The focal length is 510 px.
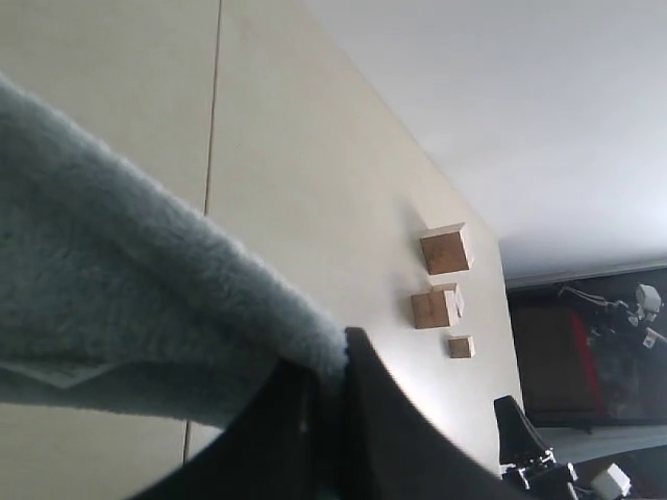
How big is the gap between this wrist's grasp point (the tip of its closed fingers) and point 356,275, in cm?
60.8

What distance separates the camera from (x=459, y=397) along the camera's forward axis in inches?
39.49

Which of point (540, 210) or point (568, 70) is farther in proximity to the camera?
point (540, 210)

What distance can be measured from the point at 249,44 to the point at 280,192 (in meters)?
0.178

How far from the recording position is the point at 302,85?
0.700 meters

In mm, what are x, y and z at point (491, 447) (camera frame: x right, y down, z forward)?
(347, 476, 1124)

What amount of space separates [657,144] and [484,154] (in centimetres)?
37.5

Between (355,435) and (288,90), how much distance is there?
623mm

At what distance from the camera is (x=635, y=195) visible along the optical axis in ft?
4.493

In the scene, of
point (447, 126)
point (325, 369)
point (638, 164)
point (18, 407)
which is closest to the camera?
point (325, 369)

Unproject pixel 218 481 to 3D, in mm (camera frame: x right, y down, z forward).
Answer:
(-13, 30, 61)

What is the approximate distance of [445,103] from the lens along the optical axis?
0.987 metres

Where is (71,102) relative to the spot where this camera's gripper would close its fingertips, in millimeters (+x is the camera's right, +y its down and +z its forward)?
(-188, -123, 255)

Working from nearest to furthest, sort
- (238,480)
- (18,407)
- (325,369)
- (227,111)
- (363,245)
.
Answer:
1. (238,480)
2. (325,369)
3. (18,407)
4. (227,111)
5. (363,245)

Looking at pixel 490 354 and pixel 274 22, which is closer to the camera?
pixel 274 22

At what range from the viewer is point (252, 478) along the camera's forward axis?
6.3cm

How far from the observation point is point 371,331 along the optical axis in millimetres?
732

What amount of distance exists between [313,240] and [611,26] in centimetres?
59.8

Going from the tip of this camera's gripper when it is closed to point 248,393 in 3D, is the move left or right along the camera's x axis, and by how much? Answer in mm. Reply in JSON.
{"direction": "left", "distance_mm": 18}

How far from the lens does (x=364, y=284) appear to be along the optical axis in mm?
739

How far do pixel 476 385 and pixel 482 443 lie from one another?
0.375ft

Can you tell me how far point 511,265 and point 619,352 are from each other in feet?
2.272

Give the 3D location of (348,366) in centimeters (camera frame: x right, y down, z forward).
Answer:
(0.3, 2.6, 9.7)

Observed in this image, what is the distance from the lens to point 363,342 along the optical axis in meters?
0.109

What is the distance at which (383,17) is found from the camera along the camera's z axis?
783mm

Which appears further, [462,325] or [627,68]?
[462,325]

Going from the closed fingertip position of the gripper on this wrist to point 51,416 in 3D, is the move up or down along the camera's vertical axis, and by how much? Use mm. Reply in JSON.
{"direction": "down", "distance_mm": 82}
